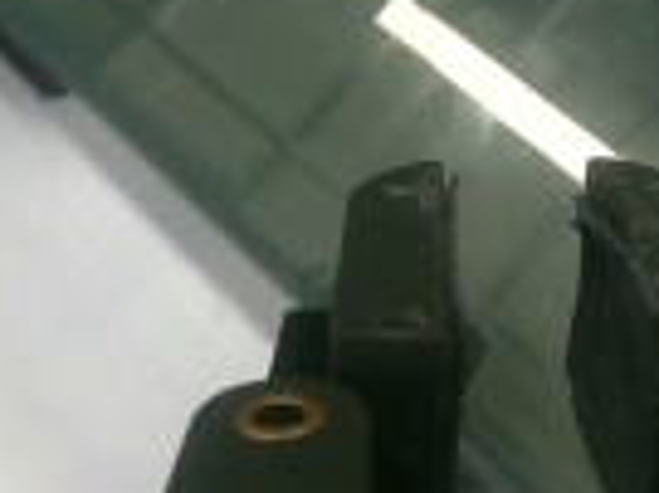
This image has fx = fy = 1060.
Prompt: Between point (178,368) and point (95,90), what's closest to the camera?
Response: Point (95,90) sits closer.

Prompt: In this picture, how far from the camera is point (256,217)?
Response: Depth: 0.137 m.

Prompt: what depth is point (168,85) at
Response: I'd estimate 0.158 m.

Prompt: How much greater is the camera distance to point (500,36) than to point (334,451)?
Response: Around 0.107 m deeper.

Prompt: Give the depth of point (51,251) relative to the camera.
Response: I'd estimate 0.202 m.

